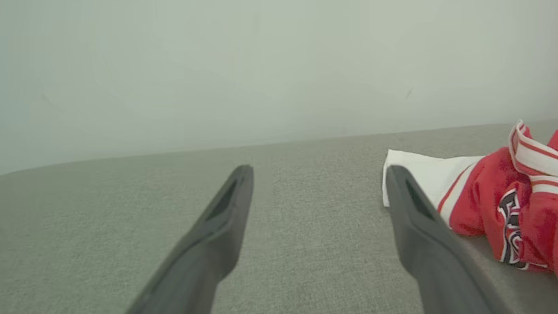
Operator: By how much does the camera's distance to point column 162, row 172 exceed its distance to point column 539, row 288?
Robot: approx. 16.5 centimeters
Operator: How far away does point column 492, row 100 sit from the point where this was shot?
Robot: approx. 59.4 centimeters
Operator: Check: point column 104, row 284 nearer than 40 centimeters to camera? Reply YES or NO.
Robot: YES
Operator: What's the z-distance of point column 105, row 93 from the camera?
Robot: approx. 52.2 centimeters
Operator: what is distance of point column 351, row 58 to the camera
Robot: approx. 53.3 centimeters
